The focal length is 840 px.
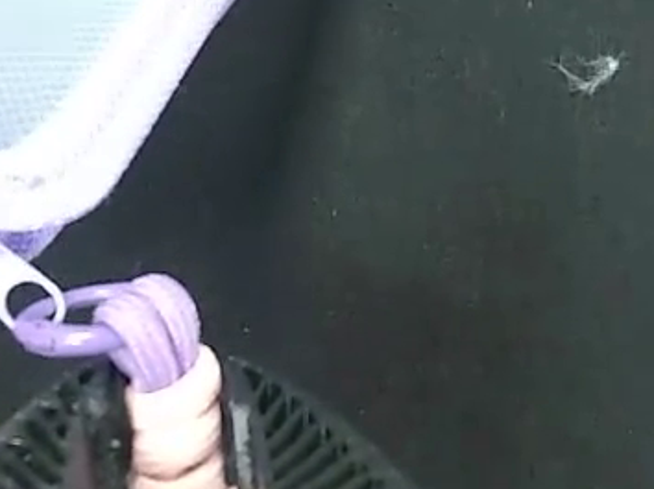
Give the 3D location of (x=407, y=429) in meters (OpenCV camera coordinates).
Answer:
(0.022, 0.051, 0.234)

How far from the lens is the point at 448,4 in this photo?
0.863 ft

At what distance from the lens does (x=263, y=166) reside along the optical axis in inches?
9.14

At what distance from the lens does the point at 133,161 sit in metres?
0.219

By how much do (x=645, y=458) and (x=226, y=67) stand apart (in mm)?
169

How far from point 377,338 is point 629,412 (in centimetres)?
8.3

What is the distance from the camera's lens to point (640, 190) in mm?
276

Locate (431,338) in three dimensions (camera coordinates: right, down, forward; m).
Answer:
(0.029, 0.027, 0.241)

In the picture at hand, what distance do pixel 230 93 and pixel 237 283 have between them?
0.053 meters

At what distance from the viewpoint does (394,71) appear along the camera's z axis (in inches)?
9.92

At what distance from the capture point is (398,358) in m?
0.237

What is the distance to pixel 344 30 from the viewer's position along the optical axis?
9.78 inches

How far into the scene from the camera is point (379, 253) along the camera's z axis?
0.788 feet

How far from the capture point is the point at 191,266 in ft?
0.721

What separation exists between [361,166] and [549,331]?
0.244 ft

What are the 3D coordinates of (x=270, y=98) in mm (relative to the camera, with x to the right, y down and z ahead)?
(-16, -41, 236)

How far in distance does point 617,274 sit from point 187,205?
0.135 meters

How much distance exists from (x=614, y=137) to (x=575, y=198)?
0.084 feet
